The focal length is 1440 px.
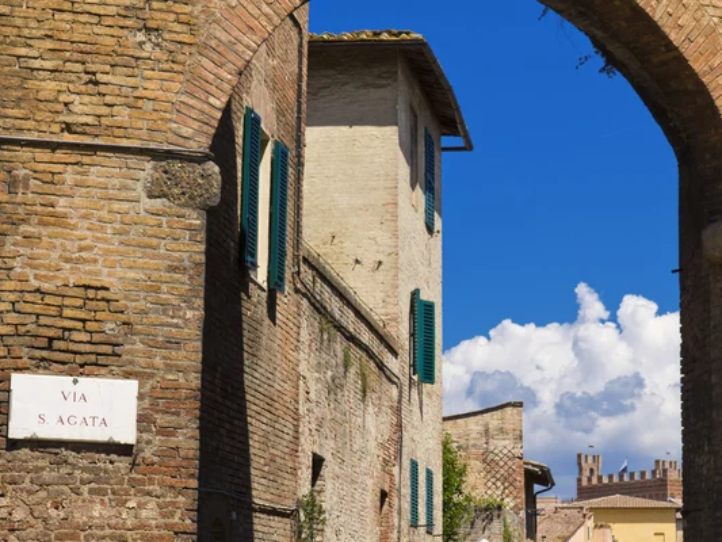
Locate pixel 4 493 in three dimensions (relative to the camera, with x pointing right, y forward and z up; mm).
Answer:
(-1830, 7412, -1145)

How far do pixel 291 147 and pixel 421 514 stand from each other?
8.05 meters

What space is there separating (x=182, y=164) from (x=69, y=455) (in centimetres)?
169

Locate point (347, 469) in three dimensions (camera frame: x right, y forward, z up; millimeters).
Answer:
(-148, 15751, -2169)

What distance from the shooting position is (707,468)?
9.49 m

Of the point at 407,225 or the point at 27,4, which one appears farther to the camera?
the point at 407,225

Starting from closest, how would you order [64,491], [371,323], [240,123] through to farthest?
[64,491] → [240,123] → [371,323]

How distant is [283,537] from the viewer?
13035 millimetres

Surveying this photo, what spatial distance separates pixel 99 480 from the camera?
24.7 feet

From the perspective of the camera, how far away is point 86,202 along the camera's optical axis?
7832 millimetres

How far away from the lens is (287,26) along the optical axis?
45.5 ft

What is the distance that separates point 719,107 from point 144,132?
390cm

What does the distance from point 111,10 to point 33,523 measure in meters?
2.86

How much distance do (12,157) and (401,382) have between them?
39.0 ft

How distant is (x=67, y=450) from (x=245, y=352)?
4.42 metres

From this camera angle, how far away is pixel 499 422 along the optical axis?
28674 millimetres

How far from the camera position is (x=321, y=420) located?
14549 millimetres

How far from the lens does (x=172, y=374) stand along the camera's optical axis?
774 cm

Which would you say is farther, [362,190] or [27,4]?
[362,190]

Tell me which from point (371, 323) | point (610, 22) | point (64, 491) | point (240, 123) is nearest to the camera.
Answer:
point (64, 491)

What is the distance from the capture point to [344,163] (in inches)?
783

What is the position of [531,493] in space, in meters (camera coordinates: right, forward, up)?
(4.03, 33.98, -5.26)

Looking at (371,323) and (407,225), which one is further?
(407,225)
